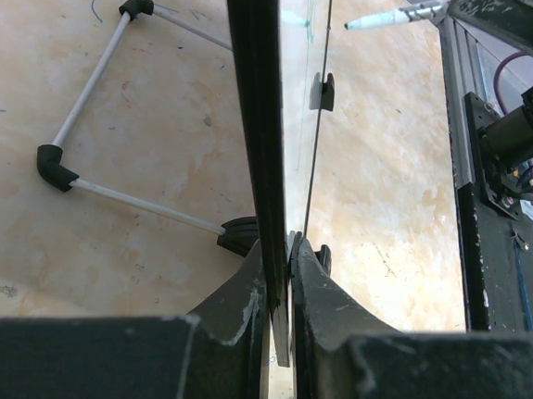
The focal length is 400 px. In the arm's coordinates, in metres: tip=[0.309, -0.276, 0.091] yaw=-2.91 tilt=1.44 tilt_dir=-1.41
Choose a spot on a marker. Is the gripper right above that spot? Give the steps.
Marker: at (430, 9)
Where the gripper would land: (203, 306)
Error right in the image ≈ 0.085 m
Error up in the image ≈ 0.165 m
Image right, in the arm's axes = (cos(yaw), sin(yaw)) = (cos(-2.91), sin(-2.91)) = (-0.973, -0.230)
Image up, in the arm's axes = (-sin(yaw), cos(yaw)) = (0.230, -0.973)
Move = error right · image right + error up · image up = 0.085 · (-0.973, -0.230) + 0.165 · (0.230, -0.973) = (-0.045, -0.180) m
New position = tip + move = (0.309, -0.276) + (-0.045, -0.180) = (0.264, -0.456) m
Distance to move = √((-0.045)² + (-0.180)²) = 0.186 m
Lined up (within 0.02 m)? 0.186 ≥ 0.02, so no
